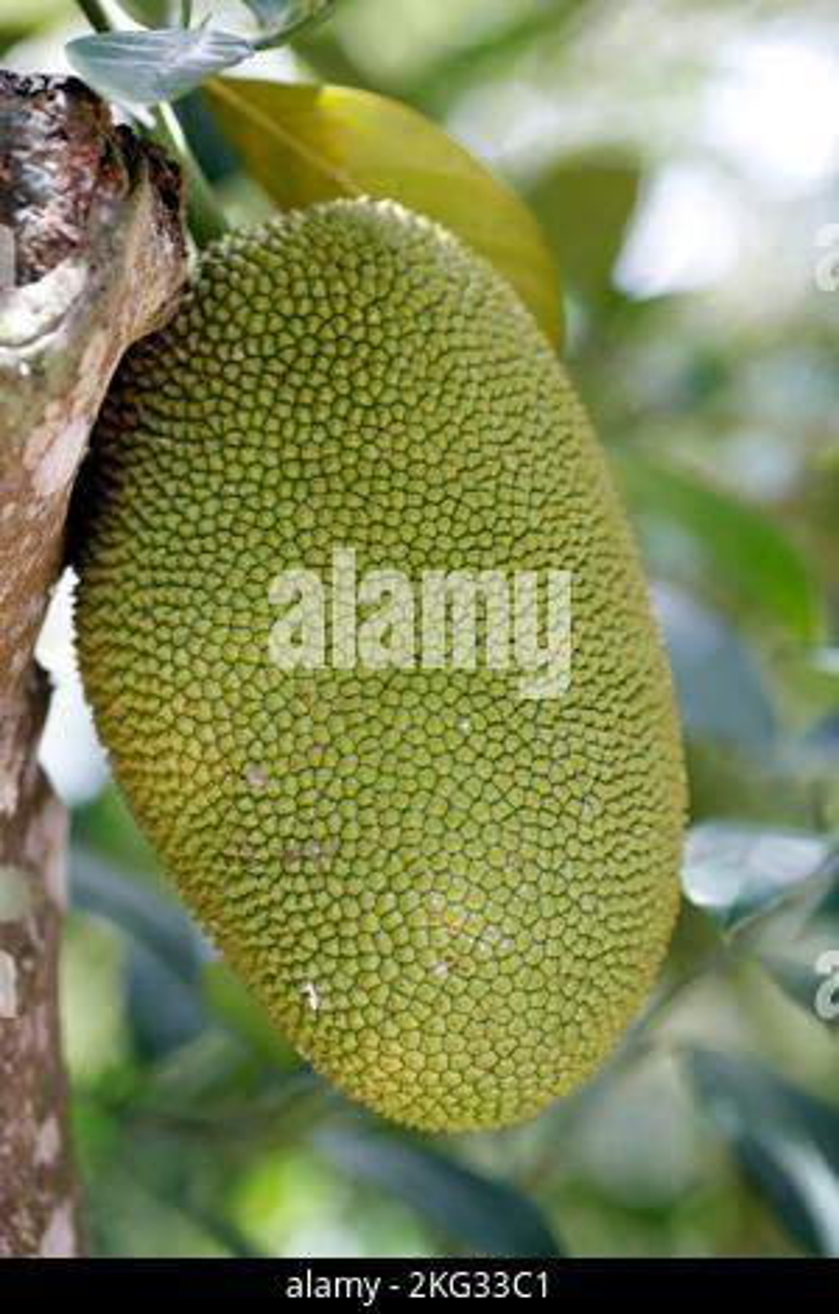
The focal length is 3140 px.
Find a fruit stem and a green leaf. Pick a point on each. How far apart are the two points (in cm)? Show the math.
Fruit stem: pixel (194, 177), depth ≈ 118.0 cm
Green leaf: pixel (384, 169), depth ≈ 124.6 cm
Offset in the image plane ≈ 7.2 cm
Depth offset = 124.6 - 118.0 = 6.6 cm
Distance = √(offset in the image plane² + depth offset²) = √(7.2² + 6.6²) = 9.8 cm
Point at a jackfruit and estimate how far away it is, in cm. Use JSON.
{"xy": [398, 773], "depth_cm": 110.3}
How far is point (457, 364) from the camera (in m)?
1.153
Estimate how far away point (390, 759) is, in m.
1.104
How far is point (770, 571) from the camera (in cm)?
155.1
